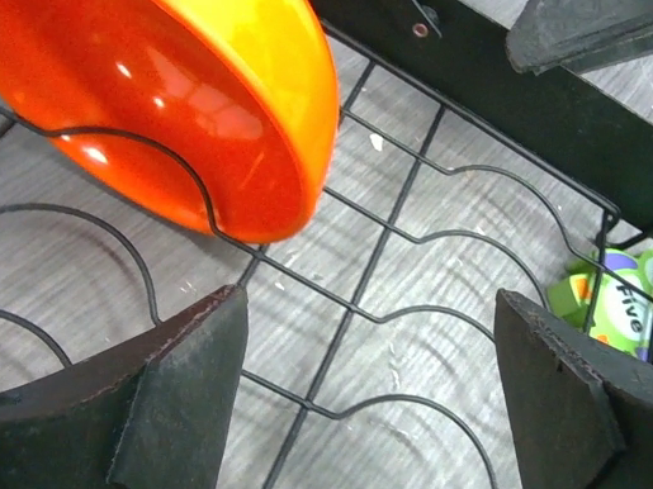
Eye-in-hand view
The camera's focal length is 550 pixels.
Question: Would turning the camera to the left make the glossy orange bowl seen at (x=136, y=28) drift toward the edge of the frame?
Answer: no

Question: Is the horizontal gap from the glossy orange bowl seen at (x=136, y=28) to the right edge bigger than half the image width?
Answer: yes

Question: If the image were cropped to keep only x >= width / 2, would the part of the dish rack seen at (x=501, y=174) be cut out?
Answer: no

